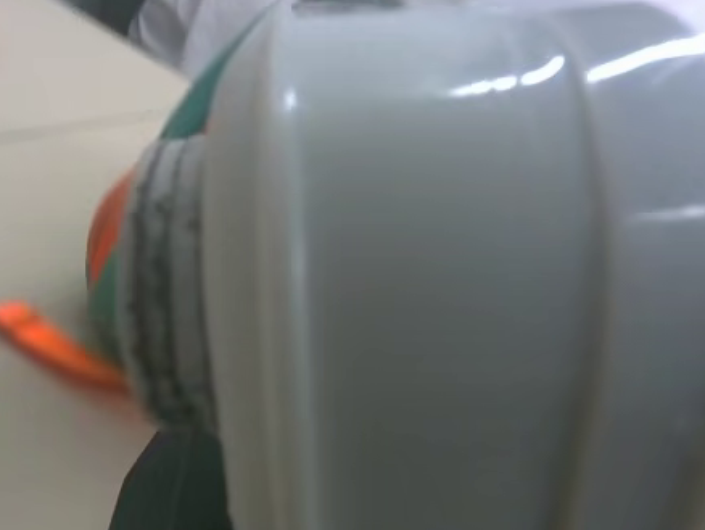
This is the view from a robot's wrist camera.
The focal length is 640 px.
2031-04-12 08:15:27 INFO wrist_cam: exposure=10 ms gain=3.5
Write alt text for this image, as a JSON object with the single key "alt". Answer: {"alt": "Blurry close-up of a glossy grey-white rounded object, with green and orange material behind it"}
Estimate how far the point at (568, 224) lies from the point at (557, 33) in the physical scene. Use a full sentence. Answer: In the real scene, the point at (557, 33) and the point at (568, 224) are separated by 21 mm, point to point.
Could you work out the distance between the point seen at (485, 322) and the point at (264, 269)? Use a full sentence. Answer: The point seen at (485, 322) and the point at (264, 269) sit about 18 mm from each other.
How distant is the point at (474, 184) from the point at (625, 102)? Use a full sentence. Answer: Going straight from the point at (625, 102) to the point at (474, 184) covers 15 mm.
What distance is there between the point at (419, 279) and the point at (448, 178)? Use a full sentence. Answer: The distance separating the point at (419, 279) and the point at (448, 178) is roughly 9 mm.
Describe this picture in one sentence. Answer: A blurry close-up shows a shiny, rounded grey-white object filling most of the view, with a ribbed grey band and some green and orange material behind it on a pale surface.
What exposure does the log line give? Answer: 10 ms
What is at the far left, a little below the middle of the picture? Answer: A bright orange strip
